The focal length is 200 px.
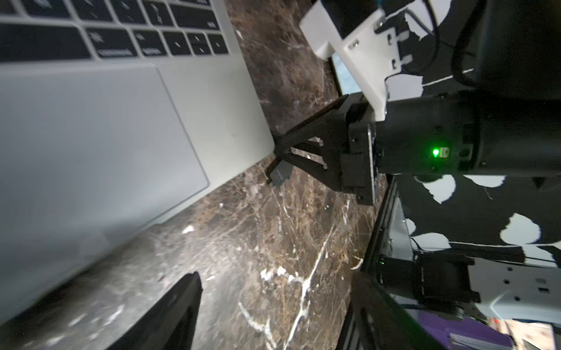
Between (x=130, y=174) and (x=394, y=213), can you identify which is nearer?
(x=130, y=174)

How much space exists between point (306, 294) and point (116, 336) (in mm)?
184

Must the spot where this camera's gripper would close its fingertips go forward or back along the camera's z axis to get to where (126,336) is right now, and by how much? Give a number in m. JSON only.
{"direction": "back", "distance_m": 0.036}

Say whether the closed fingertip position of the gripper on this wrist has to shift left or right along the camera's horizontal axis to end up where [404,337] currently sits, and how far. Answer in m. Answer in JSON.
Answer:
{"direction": "right", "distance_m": 0.040}

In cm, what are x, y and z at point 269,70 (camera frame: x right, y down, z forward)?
(-0.6, -10.8, 22.7)

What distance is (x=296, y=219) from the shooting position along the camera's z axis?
234mm

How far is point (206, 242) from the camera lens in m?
0.15

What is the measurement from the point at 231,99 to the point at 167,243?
0.386ft

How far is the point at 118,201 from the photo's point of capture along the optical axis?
11.2 cm

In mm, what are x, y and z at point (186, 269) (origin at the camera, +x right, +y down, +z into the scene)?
(-62, 65, 138)

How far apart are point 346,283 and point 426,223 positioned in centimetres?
47.5

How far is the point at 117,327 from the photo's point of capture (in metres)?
0.11

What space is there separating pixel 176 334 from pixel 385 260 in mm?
404

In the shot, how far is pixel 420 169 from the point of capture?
0.447 feet

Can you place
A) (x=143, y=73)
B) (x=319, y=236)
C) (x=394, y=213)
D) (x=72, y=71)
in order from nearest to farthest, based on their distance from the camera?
1. (x=72, y=71)
2. (x=143, y=73)
3. (x=319, y=236)
4. (x=394, y=213)

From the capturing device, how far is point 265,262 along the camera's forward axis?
192 mm

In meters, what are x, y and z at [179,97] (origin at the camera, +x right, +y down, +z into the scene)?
(-0.069, -0.049, 0.142)

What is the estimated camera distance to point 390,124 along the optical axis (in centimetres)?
13.2

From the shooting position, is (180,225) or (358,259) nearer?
(180,225)

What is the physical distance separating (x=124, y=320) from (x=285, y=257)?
141 millimetres

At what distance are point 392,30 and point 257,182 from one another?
0.15 meters

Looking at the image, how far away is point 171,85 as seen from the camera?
5.48 inches

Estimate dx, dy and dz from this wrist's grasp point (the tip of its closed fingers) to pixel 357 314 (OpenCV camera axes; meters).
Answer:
(0.044, 0.023, 0.011)

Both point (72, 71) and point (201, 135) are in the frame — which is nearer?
point (72, 71)

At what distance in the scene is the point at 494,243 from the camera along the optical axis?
1.757ft

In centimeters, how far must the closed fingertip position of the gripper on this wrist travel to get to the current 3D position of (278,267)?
11.7

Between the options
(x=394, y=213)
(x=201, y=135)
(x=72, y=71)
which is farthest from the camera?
(x=394, y=213)
